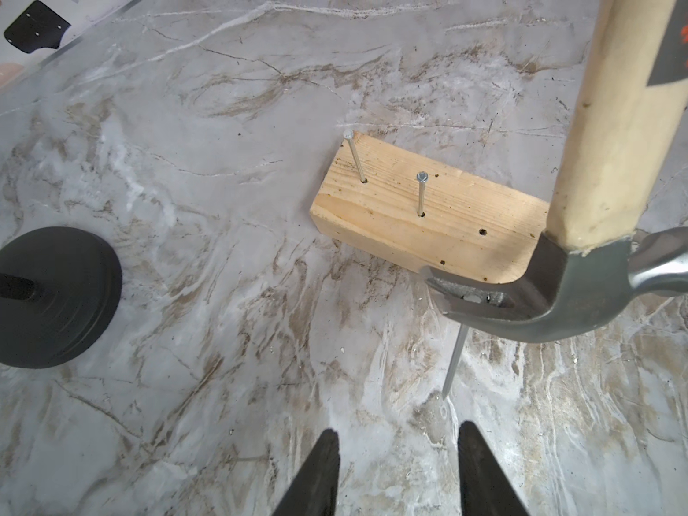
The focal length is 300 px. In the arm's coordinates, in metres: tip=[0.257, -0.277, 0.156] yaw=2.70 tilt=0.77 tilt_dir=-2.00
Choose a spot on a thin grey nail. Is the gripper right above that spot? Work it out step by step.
Thin grey nail: pixel (454, 354)
Where the gripper would land: (391, 401)
Offset right in the picture ≈ 0.051 m
Offset up in the picture ≈ 0.033 m
Picture right, in the arm's axes = (cos(yaw), sin(yaw)) = (cos(2.70), sin(2.70)) = (-0.904, 0.427)
Picture up, in the arm's axes = (-sin(yaw), cos(yaw)) = (-0.427, -0.904)
Move = offset right × picture right + offset up × picture up = 0.051 × (-0.904, 0.427) + 0.033 × (-0.427, -0.904) = (-0.060, -0.008) m
New position = tip + move = (0.257, -0.277) + (-0.060, -0.008) = (0.197, -0.285) m
Distance to move = √((-0.060)² + (-0.008)²) = 0.061 m
Lined up (within 0.02 m)? 0.061 ≥ 0.02, so no
